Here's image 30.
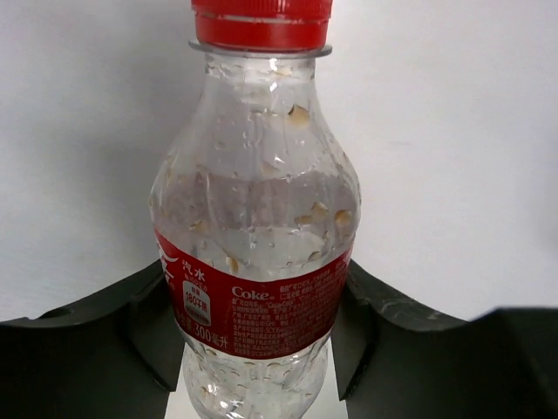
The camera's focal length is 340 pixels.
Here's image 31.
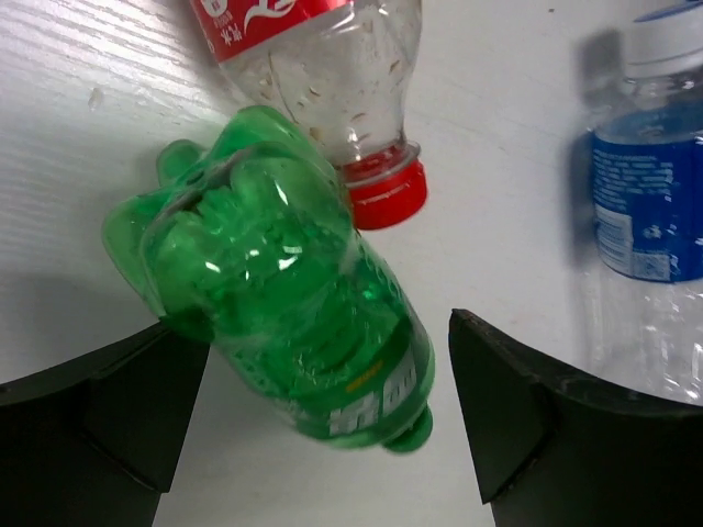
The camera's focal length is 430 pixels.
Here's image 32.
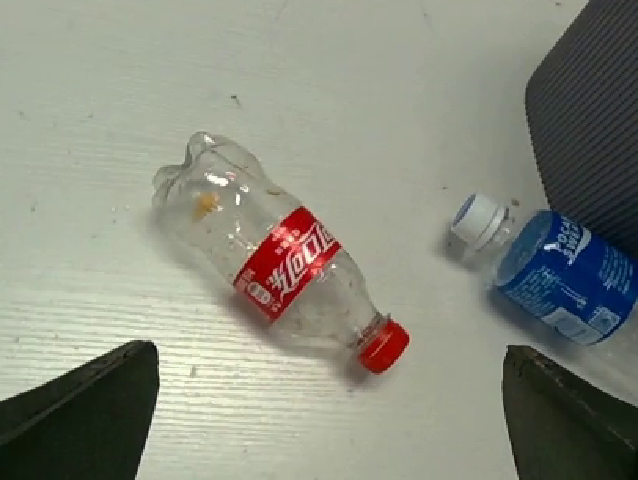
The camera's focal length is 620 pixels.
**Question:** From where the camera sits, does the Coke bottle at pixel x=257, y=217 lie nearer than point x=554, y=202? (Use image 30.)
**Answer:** Yep.

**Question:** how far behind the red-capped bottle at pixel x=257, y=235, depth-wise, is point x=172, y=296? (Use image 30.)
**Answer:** By about 2.2 centimetres.

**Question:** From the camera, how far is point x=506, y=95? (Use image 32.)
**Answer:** Maybe 47.1 centimetres.

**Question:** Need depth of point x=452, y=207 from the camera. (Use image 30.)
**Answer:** The camera is 22.2 centimetres from point x=452, y=207.

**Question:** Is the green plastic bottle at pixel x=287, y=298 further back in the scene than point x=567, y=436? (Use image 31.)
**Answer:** Yep.

